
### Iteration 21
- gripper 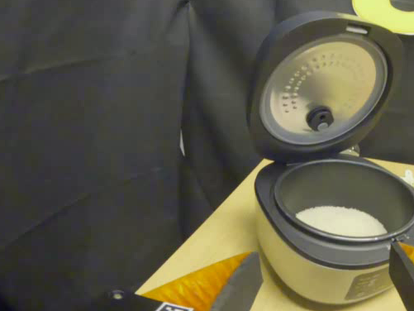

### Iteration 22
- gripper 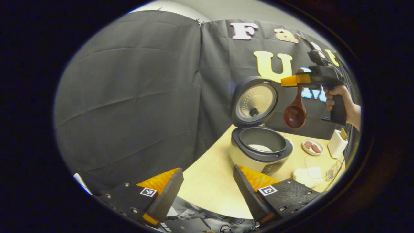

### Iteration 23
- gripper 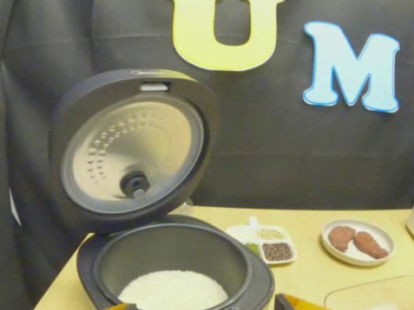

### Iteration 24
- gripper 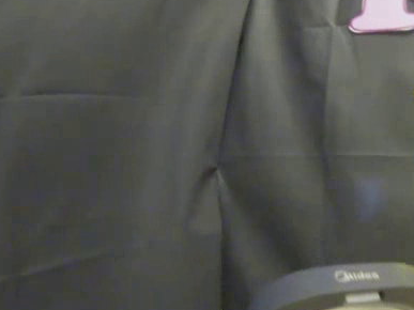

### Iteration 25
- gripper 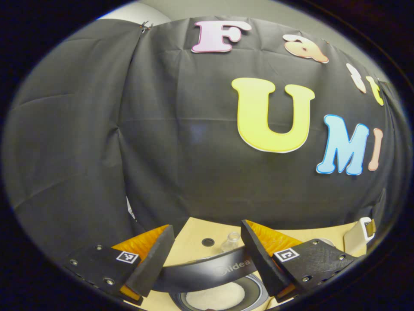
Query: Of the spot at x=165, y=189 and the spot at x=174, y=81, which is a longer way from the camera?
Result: The spot at x=165, y=189
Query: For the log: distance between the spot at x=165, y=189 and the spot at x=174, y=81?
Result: 642 mm
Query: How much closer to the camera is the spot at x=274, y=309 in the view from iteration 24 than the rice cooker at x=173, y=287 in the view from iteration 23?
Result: 154 mm
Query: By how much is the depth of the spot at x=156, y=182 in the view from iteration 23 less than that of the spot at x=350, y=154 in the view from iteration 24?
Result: 368 mm
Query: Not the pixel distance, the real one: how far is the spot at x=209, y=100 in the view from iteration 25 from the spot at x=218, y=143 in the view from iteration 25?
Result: 214 mm
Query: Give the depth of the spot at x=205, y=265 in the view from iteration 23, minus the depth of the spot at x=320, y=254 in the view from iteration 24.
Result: -378 mm
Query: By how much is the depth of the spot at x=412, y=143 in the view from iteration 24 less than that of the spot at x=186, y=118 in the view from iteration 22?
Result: 261 mm
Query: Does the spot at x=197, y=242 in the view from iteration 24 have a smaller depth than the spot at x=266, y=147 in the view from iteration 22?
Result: No
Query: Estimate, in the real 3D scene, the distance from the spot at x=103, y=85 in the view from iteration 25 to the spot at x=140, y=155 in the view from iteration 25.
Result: 492 mm
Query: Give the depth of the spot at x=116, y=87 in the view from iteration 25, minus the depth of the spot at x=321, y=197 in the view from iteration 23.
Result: -391 mm
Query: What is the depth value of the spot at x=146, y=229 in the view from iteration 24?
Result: 897 mm
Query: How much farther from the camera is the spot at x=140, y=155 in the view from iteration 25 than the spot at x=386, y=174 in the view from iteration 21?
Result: 323 mm
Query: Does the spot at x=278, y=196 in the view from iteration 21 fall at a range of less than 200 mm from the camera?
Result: No
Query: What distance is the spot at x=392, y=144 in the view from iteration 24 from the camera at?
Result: 747 mm
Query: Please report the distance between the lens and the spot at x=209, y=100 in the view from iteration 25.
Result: 548 mm
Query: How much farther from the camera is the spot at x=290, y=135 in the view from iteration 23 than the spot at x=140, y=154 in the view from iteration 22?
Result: 245 mm
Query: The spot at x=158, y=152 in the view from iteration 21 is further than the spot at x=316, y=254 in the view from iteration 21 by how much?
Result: 729 mm
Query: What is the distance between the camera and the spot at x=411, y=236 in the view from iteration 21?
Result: 237 mm
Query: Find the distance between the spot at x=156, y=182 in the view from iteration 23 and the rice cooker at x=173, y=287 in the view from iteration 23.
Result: 218 mm
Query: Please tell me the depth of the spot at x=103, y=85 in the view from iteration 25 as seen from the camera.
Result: 464 mm
